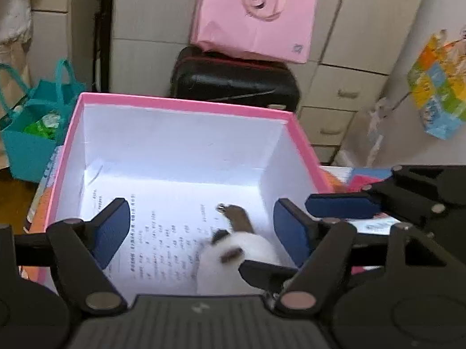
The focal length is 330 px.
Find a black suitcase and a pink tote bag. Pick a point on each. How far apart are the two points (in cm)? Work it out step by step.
Black suitcase: at (203, 76), depth ≈ 86.0 cm
Pink tote bag: at (255, 10), depth ≈ 83.9 cm
Difference in the image plane ≈ 22.7 cm
Depth difference = 86.0 - 83.9 = 2.1 cm
Distance = √(difference in the image plane² + depth difference²) = √(22.7² + 2.1²) = 22.8 cm
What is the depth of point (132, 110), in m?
0.300
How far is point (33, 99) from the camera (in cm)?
94.3
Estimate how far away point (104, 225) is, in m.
0.115
